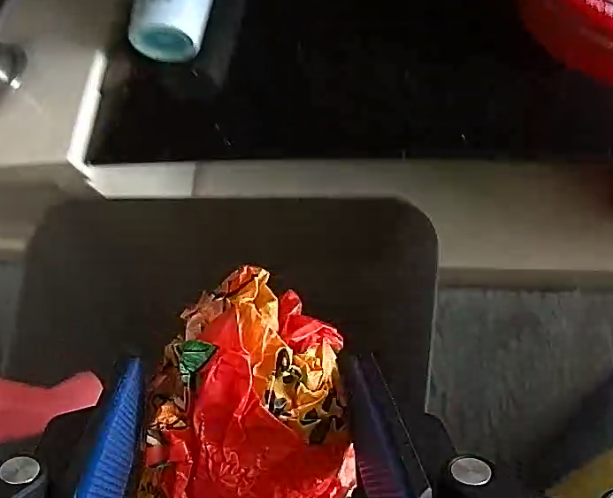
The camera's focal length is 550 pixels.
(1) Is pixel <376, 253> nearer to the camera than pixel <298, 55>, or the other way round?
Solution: pixel <376, 253>
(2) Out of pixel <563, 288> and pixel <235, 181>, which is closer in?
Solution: pixel <235, 181>
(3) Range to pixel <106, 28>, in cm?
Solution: 29.0 cm
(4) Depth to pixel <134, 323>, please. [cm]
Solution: 22.3 cm
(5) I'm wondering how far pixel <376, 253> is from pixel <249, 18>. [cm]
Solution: 15.7 cm
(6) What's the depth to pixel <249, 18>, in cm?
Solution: 28.2 cm
